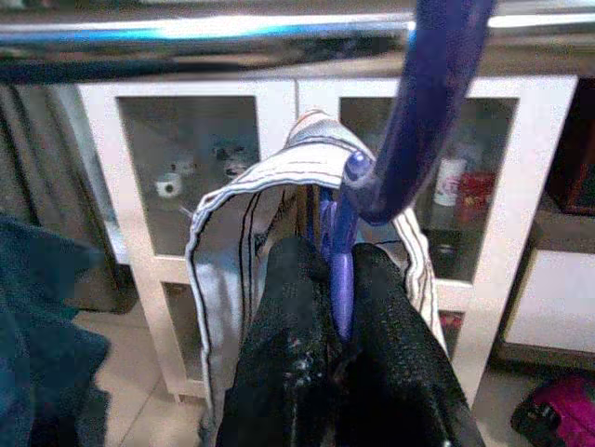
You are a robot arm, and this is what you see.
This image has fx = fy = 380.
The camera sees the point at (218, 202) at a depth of 99 mm.
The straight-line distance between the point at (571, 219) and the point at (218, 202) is 684 mm.
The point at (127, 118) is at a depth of 681 mm.
